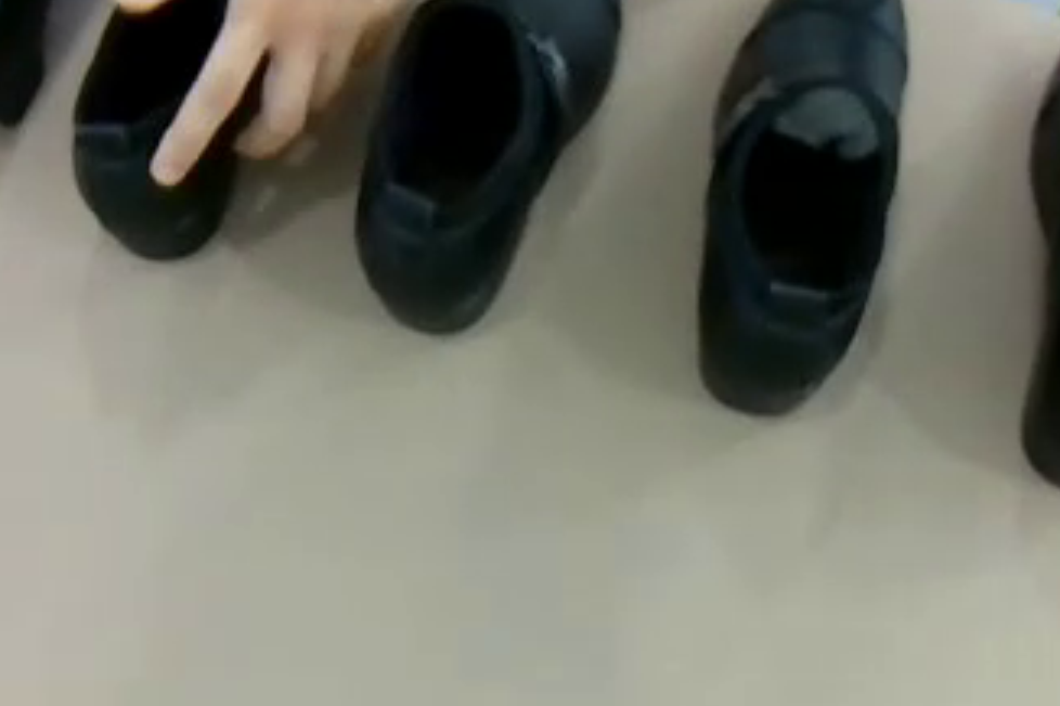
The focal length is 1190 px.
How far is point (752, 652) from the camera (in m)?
0.512
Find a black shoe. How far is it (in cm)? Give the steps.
Pixel: (499, 73)
Opposite edges: (398, 55), (565, 144)
Span in pixels = sqrt((565 - 398)^2 + (144 - 55)^2) = 189 px
Actual span: about 8.5 cm
Distance from the camera = focal length * actual span / span in pixels = 1190 * 8.5 / 189 = 53.5 cm
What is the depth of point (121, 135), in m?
0.481
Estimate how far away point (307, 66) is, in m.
0.493
